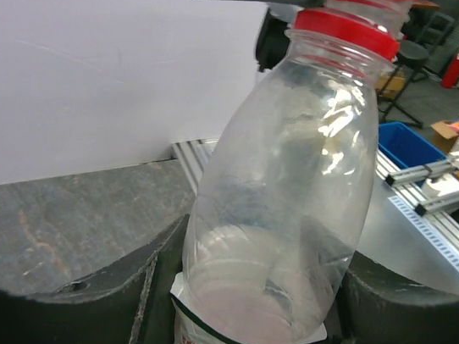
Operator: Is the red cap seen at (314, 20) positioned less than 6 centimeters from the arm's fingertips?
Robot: Nope
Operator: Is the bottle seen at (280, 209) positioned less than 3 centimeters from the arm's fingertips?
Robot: Nope
